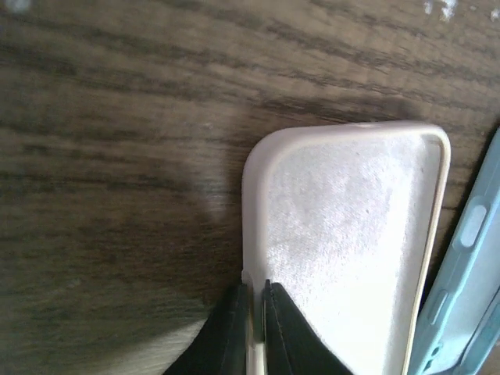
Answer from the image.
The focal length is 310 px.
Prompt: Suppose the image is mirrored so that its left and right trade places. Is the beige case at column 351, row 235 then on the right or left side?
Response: Left.

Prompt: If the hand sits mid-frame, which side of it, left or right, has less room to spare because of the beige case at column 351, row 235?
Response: Right.

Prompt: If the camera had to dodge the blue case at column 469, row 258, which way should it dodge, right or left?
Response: Left.

